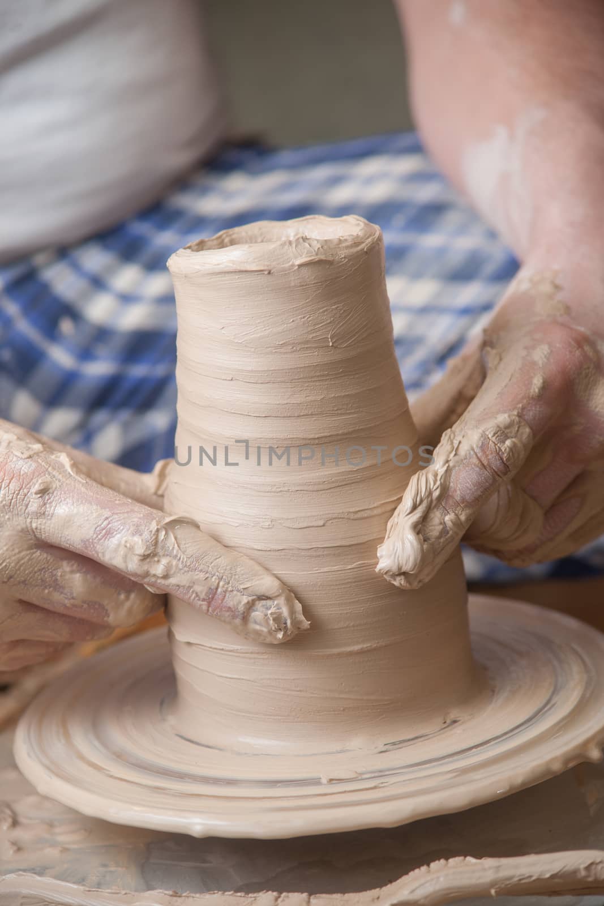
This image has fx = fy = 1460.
[request] To grasp the clay cylinder at pixel (303,496), what opening width is needed (m)? Return JSON.
[reply] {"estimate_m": 0.086}
[request] What size is the rim of clay pot at pixel (276,244) along its longest edge (m)? Return JSON.
[reply] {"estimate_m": 0.069}
[request] Report the longest visible dimension of the clay cylinder at pixel (303,496). I need it in m. Return JSON.
[reply] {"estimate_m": 0.173}
[request] What depth does the camera see the clay cylinder at pixel (303,496) at (m)? Return JSON.
[reply] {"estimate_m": 0.474}
[request] How distant is the clay cylinder at pixel (303,496) from the rim of clay pot at pixel (276,244) (m)? Return JSON.
[reply] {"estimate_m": 0.081}
